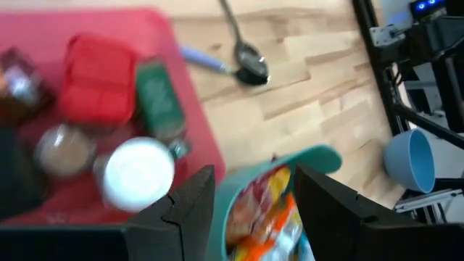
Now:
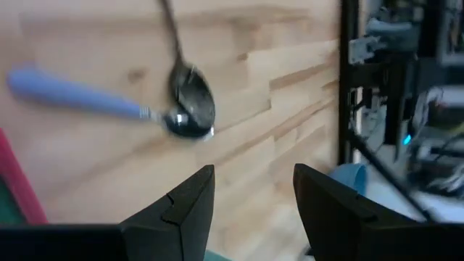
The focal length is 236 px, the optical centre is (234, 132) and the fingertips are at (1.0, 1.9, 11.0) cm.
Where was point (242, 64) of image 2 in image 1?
[281, 45]
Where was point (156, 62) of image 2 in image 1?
[225, 40]
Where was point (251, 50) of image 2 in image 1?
[286, 36]
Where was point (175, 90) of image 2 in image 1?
[239, 57]
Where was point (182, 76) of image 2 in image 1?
[242, 48]
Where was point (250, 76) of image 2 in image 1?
[288, 53]
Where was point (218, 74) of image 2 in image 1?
[266, 50]
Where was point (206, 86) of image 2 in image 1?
[258, 55]
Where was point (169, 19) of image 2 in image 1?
[229, 17]
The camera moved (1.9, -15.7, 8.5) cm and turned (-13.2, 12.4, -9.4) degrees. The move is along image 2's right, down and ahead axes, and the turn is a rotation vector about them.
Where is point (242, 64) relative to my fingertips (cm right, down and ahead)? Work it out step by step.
Match in image 1: (281, 45)
Lens distortion: small
With the camera's turn undone = (281, 45) rotated by (13.2, -12.4, 9.4) degrees = (251, -14)
Parallax in y = -14 - 64 = -78 px
Pixels from centre = -14 - 132 = -146 px
Depth = (focal length * move down - pixels from centre * move ahead) / parallax = (236 * (-15.7) - (-146) * 8.5) / (-78) = (-3705.2 - (-1241)) / (-78) = -2464.2 / (-78) = 31.6 cm
Right of the camera = (x - centre x) * depth / focal length = (242 - 234) * 31.6 / 236 = 1.1 cm
Down from the camera = (y - centre y) * depth / focal length = (64 - 132) * 31.6 / 236 = -9.1 cm
From the fingertips = (right, down, depth) - fingertips = (1.1, -9.1, 31.6) - (1.0, 1.9, 11.0) = (0.1, -11.0, 20.6) cm
Between the fingers? no
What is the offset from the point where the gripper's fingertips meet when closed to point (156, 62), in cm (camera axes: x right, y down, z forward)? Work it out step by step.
Match in image 1: (225, 40)
Lens distortion: small
With the camera's turn undone = (225, 40) rotated by (13.2, -12.4, 9.4) degrees = (191, -39)
Parallax in y = -39 - 62 = -101 px
Pixels from centre = -39 - 132 = -171 px
Depth = (focal length * move down - pixels from centre * move ahead) / parallax = (236 * (-15.7) - (-171) * 8.5) / (-101) = (-3705.2 - (-1453.5)) / (-101) = -2251.7 / (-101) = 22.3 cm
Right of the camera = (x - centre x) * depth / focal length = (156 - 234) * 22.3 / 236 = -7.4 cm
Down from the camera = (y - centre y) * depth / focal length = (62 - 132) * 22.3 / 236 = -6.6 cm
From the fingertips = (right, down, depth) - fingertips = (-7.4, -6.6, 22.3) - (1.0, 1.9, 11.0) = (-8.4, -8.5, 11.3) cm
Between the fingers? no
